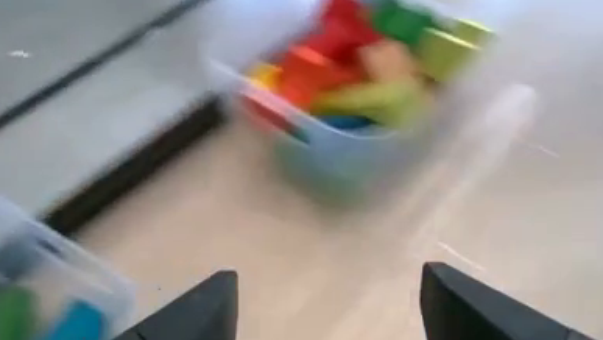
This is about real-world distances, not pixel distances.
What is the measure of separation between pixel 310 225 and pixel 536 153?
176 mm

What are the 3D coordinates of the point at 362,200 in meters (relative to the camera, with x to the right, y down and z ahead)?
(0.041, 0.021, 0.350)

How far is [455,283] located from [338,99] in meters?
0.27

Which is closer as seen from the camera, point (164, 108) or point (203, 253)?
point (203, 253)

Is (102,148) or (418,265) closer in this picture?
(418,265)

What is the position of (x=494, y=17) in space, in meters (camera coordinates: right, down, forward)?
(0.177, -0.139, 0.487)

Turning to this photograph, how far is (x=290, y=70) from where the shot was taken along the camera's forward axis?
363 mm

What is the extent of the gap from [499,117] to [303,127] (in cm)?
18.2

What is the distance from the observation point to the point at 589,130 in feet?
1.29

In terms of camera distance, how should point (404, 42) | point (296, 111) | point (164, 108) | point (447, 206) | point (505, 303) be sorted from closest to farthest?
point (505, 303) → point (296, 111) → point (447, 206) → point (404, 42) → point (164, 108)

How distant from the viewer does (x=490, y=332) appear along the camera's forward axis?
0.08m

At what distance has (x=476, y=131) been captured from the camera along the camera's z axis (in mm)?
393

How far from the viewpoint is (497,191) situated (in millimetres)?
357

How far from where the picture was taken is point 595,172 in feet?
1.21

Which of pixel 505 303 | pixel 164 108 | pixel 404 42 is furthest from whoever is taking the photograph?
pixel 164 108

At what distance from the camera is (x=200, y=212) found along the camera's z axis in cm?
34.1

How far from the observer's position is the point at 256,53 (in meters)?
0.47

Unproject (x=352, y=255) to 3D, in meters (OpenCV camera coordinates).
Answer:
(0.032, 0.054, 0.322)

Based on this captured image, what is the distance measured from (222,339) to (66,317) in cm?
23.5

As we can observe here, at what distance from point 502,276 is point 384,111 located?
12.6cm

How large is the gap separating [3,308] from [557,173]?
37.3 centimetres

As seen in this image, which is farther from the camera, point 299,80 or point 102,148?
point 102,148

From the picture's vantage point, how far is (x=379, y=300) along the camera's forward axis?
0.30m
